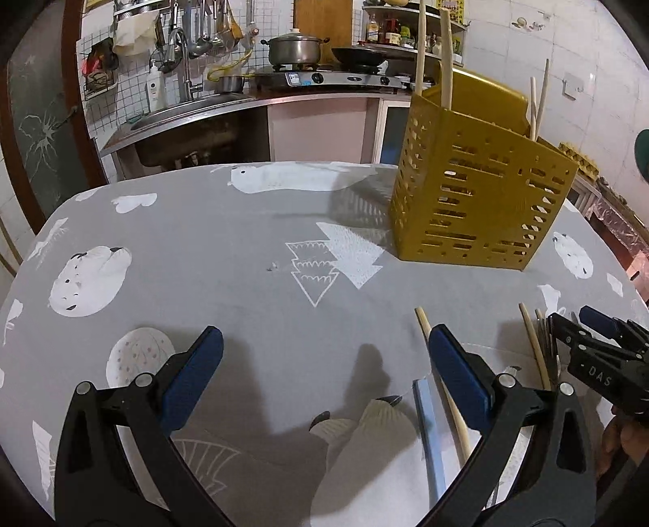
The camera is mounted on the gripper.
In this photo, of pixel (459, 390) and pixel (389, 306), the one closer to the camera is pixel (459, 390).
Between pixel (491, 192) and pixel (412, 175), the more distant from the lens is pixel (412, 175).
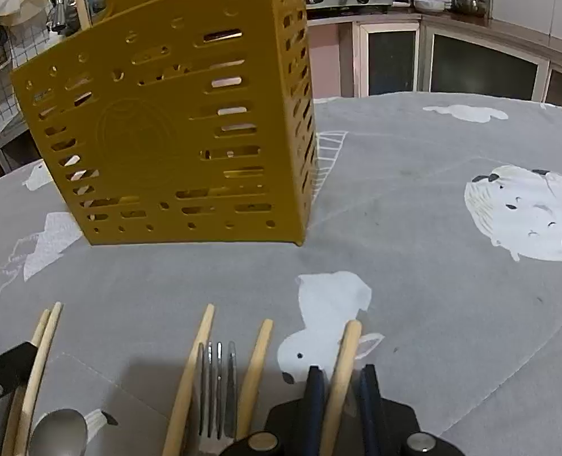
In this photo, of pixel (298, 101) and pixel (348, 37), the one closer to the camera is pixel (298, 101).
Between pixel (142, 408) and pixel (368, 71), the more distant from the lens is pixel (368, 71).
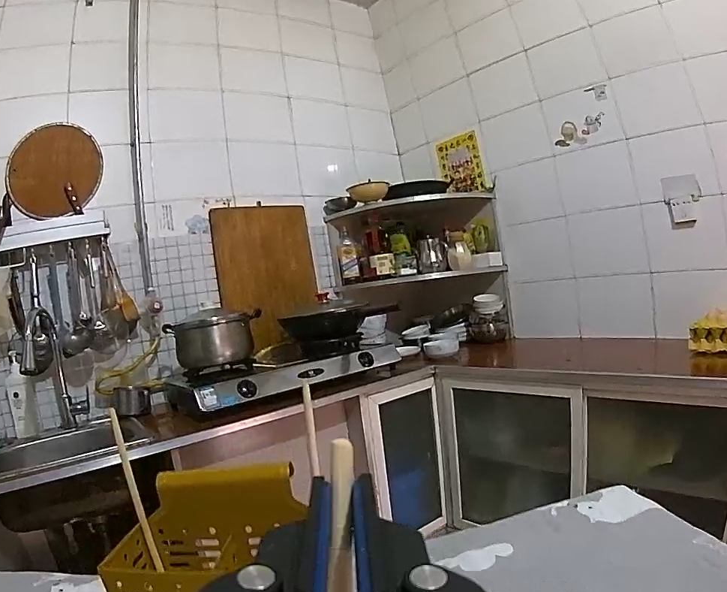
In this photo, of pixel (726, 240) and pixel (179, 203), the one closer to the camera is pixel (726, 240).
Between pixel (145, 431) and pixel (37, 278), the more distant from the lens is pixel (37, 278).
